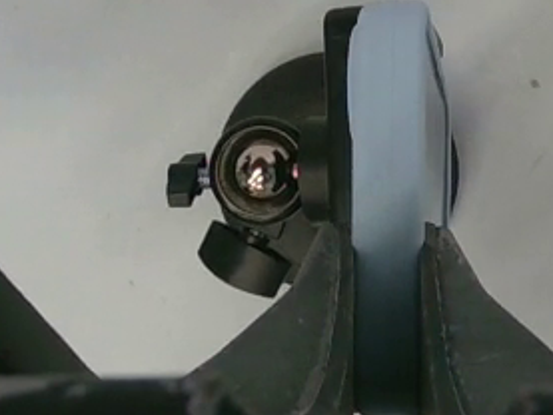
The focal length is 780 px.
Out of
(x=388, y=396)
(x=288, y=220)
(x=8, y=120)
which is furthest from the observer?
(x=8, y=120)

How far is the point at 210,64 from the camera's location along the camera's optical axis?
39.2 cm

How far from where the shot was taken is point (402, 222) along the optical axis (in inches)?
4.89

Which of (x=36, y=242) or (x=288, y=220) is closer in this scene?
(x=288, y=220)

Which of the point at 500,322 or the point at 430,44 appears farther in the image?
the point at 430,44

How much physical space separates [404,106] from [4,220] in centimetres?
32.8

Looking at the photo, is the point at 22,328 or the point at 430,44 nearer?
the point at 430,44

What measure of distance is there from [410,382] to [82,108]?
0.319 meters

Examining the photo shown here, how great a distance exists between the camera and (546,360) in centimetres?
8.1

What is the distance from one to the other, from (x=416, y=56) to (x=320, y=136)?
0.222 ft

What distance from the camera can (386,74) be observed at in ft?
0.415

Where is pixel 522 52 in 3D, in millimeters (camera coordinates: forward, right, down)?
(355, 116, -73)

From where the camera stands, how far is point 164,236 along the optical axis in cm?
39.4

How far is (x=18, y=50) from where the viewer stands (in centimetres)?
41.7

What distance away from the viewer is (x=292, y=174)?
0.197m

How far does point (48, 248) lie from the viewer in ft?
1.340

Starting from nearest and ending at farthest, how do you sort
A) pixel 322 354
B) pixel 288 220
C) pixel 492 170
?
pixel 322 354 < pixel 288 220 < pixel 492 170

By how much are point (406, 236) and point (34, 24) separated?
339 mm

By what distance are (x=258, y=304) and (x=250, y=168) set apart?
7.46 inches

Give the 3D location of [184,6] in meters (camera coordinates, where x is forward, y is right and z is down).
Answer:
(0.396, -0.045, -0.101)

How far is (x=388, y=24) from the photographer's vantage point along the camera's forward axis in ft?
0.418

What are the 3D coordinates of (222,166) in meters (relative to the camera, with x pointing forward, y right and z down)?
(0.202, -0.013, -0.011)

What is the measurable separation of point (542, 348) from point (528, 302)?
0.280 metres
